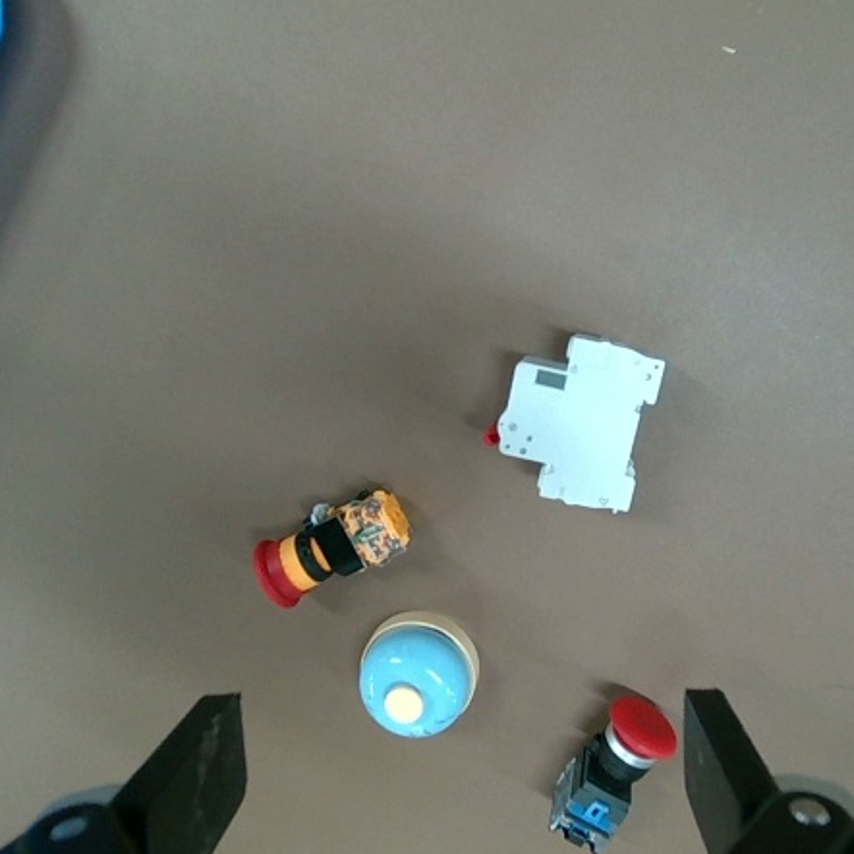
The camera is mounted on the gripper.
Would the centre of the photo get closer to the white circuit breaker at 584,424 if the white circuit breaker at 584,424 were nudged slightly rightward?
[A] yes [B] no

[B] no

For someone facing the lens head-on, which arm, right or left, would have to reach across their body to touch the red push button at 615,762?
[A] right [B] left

[A] right

